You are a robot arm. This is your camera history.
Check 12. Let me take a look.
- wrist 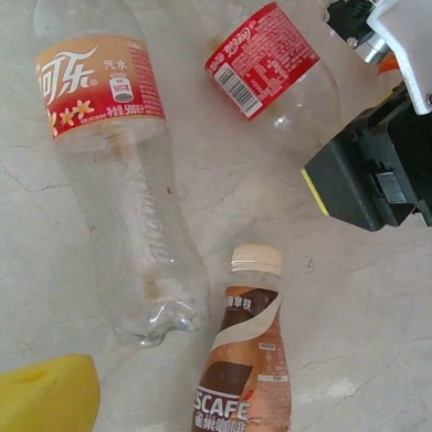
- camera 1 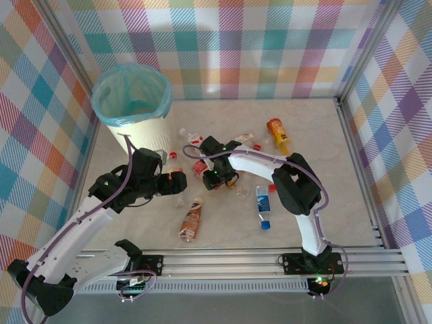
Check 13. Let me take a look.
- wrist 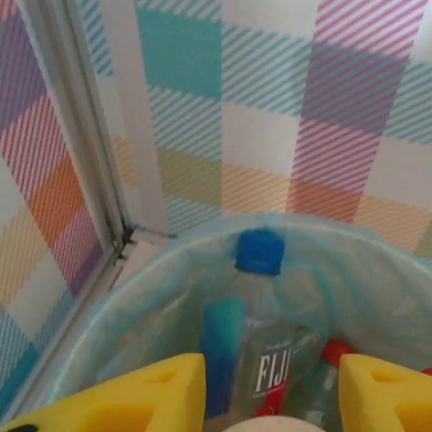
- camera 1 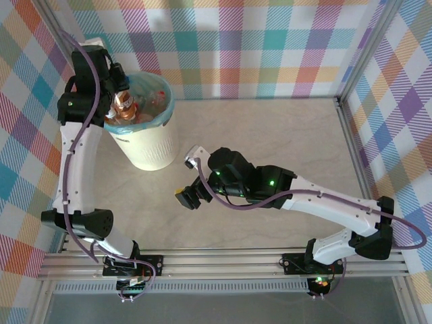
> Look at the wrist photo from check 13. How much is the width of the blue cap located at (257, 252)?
3.2 centimeters or so.
